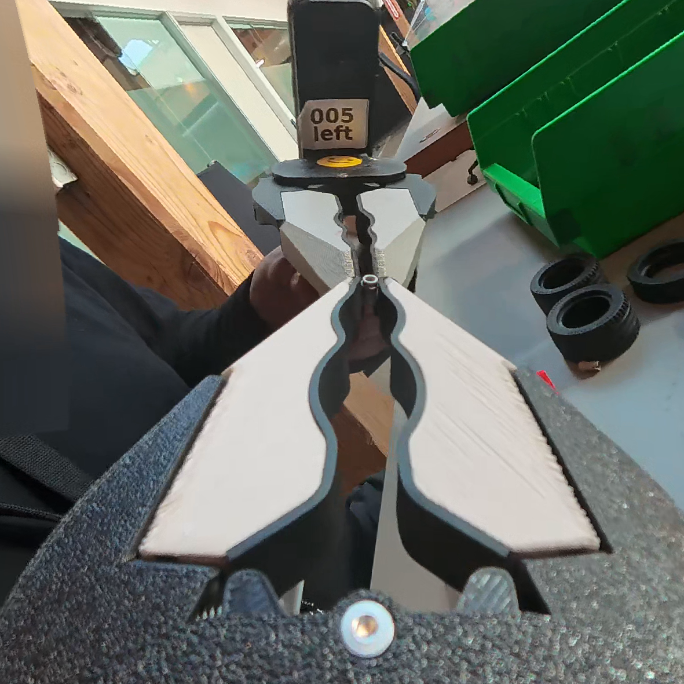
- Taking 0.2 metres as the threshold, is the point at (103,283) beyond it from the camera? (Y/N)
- Y.
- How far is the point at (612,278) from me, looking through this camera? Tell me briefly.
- 0.286 metres.
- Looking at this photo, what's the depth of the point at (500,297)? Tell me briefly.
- It's about 0.355 metres away.
